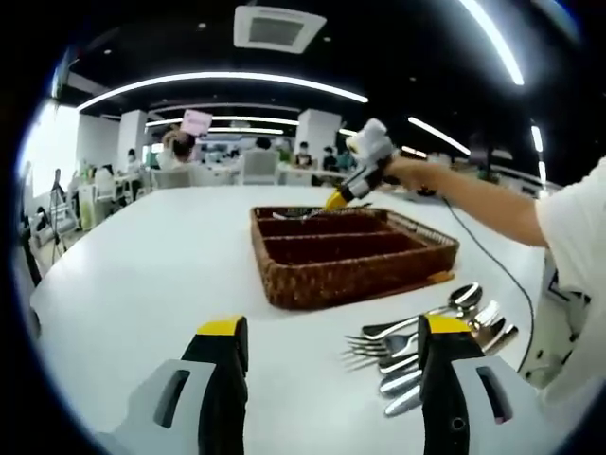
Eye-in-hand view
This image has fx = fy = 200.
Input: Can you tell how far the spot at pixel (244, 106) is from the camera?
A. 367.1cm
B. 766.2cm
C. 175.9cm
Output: A.
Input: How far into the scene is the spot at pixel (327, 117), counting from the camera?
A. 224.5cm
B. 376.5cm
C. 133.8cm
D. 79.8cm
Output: B.
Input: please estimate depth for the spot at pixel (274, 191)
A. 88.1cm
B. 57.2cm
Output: A.
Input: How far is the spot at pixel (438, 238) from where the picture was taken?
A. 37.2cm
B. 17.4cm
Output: A.
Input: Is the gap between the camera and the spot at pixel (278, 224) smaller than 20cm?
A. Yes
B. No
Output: B.
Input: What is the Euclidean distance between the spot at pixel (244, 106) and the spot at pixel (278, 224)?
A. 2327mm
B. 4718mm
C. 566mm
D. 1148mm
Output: B.
